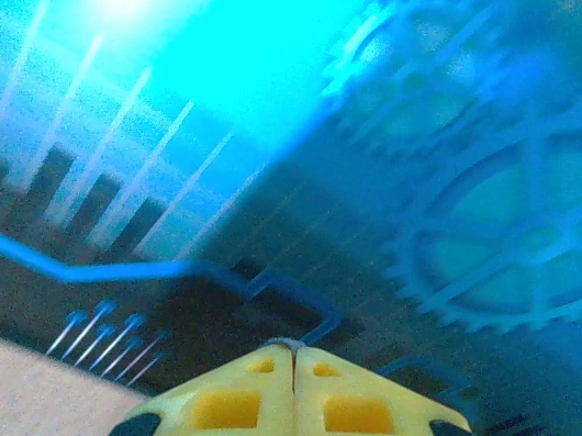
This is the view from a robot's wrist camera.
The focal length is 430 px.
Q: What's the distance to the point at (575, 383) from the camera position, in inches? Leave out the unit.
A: 21.6
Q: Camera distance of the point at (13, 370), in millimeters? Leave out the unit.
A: 489
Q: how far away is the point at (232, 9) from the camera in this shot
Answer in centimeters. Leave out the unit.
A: 27.6
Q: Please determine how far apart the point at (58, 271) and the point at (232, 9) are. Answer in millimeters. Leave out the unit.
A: 324
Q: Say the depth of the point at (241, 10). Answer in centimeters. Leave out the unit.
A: 27.6
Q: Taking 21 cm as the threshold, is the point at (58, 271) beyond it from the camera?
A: Yes
